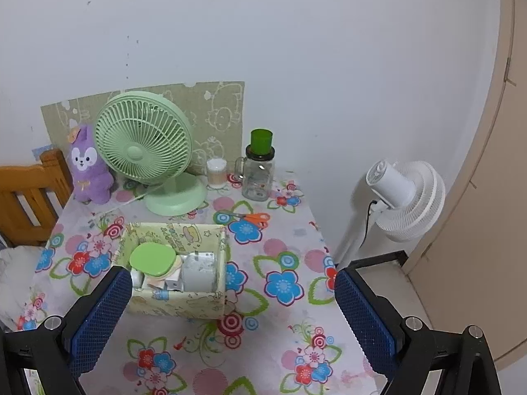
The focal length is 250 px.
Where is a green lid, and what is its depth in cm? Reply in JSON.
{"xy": [260, 136], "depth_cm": 57.6}
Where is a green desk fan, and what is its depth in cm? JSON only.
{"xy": [144, 139], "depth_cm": 44.6}
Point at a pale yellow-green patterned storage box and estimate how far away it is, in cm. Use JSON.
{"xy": [185, 238], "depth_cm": 49.6}
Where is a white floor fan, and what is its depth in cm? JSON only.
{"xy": [409, 190], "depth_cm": 66.6}
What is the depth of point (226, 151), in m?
0.745
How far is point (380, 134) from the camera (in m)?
0.755
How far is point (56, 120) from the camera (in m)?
0.592
